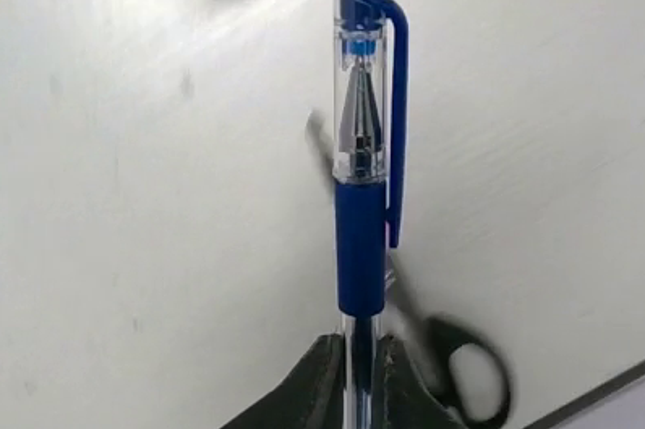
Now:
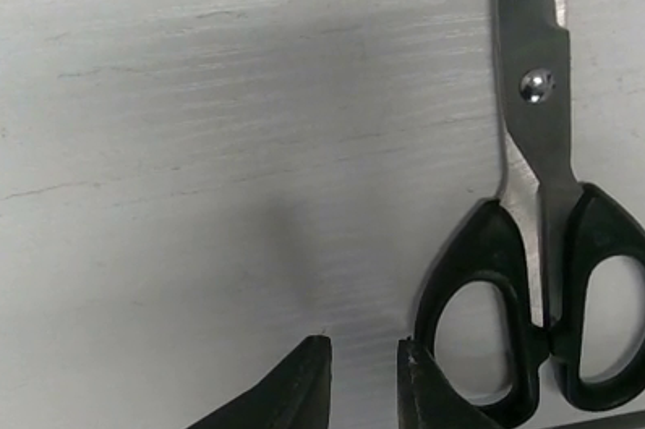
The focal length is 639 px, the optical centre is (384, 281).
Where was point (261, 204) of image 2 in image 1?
[289, 373]
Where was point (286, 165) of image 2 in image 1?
[294, 351]
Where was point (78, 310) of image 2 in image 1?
out of view
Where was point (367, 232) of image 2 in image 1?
hidden
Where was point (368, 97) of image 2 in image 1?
[319, 308]
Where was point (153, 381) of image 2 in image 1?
out of view
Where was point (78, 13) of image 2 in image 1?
[187, 320]
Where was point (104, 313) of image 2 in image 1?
out of view
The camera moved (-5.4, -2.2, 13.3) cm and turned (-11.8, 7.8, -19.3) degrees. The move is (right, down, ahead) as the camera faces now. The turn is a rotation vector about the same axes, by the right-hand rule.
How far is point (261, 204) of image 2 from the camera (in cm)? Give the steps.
Match in image 1: (289, 373)
Lens distortion: small
Corrected for the turn = (289, 373) rotated by (11.8, -7.8, 19.3) degrees = (196, 191)
Parallax in x = 196 - 261 = -65 px
Pixels from centre = 196 - 384 = -188 px
Depth = (focal length * move right - pixels from centre * move ahead) / parallax = (639 * (-5.4) - (-188) * 13.3) / (-65) = (-3450.6 - (-2500.4)) / (-65) = -950.2 / (-65) = 14.6 cm
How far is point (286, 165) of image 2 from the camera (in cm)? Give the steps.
Match in image 1: (294, 351)
Lens distortion: small
Corrected for the turn = (294, 351) rotated by (11.8, -7.8, 19.3) degrees = (207, 171)
Parallax in x = 207 - 286 = -79 px
Pixels from centre = 207 - 384 = -177 px
Depth = (focal length * move right - pixels from centre * move ahead) / parallax = (639 * (-5.4) - (-177) * 13.3) / (-79) = (-3450.6 - (-2354.1)) / (-79) = -1096.5 / (-79) = 13.9 cm
